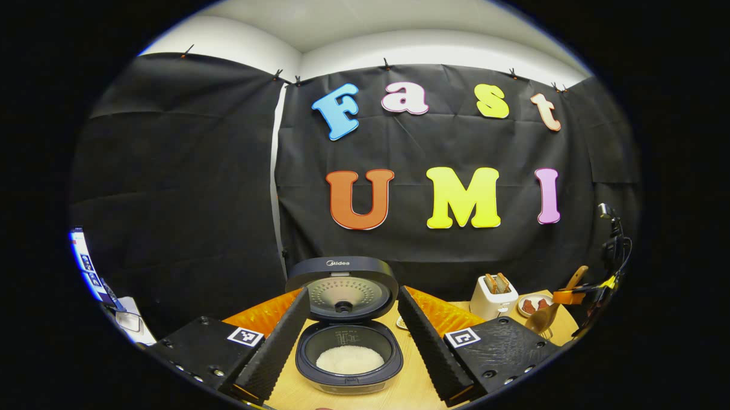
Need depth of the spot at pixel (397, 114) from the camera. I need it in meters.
about 0.828 meters
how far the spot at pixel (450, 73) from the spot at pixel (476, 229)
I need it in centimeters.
about 92.8 centimeters
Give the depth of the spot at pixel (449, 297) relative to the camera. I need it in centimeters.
about 72.6 centimeters
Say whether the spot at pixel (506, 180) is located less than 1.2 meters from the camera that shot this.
yes
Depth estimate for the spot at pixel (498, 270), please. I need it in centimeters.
about 66.0 centimeters
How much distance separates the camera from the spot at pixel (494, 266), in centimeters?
about 66.9 centimeters
